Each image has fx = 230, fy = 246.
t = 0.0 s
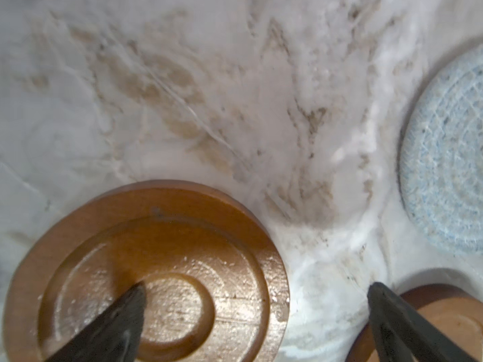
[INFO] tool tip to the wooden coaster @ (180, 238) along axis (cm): 1.0
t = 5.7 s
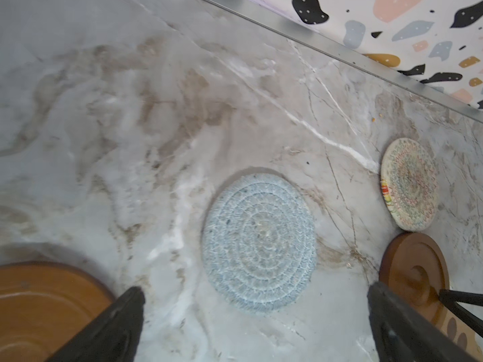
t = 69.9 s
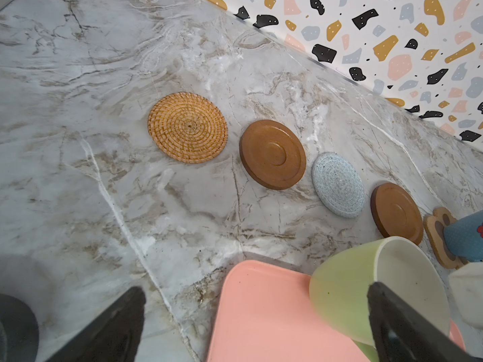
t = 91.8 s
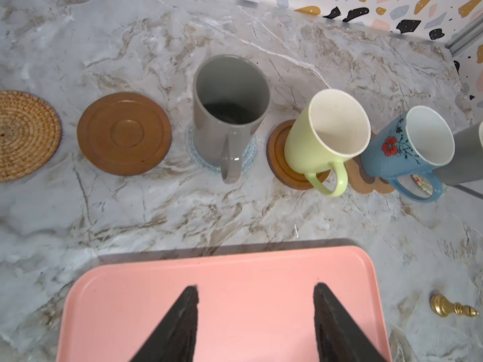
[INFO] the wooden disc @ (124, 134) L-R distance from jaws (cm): left by 16.8
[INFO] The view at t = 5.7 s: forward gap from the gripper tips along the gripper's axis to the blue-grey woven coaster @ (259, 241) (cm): 8.4
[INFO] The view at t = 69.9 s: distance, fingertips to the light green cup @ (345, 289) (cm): 14.3
